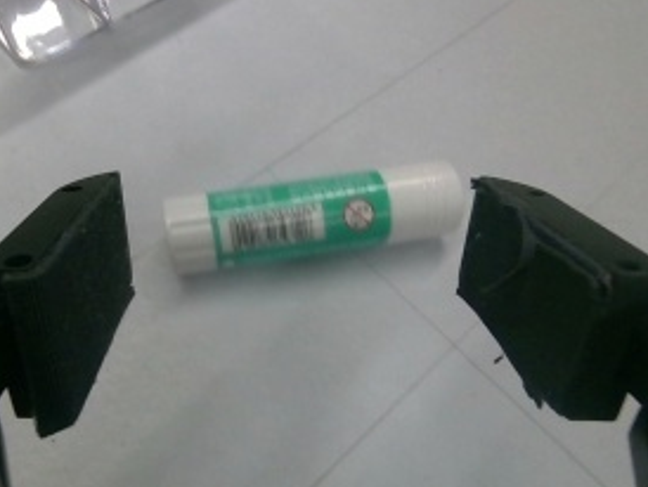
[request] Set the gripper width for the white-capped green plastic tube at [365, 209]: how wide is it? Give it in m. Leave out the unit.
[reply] 0.023
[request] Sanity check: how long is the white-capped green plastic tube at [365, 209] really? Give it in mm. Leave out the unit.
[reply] 95
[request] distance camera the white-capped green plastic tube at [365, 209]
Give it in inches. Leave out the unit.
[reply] 6.4
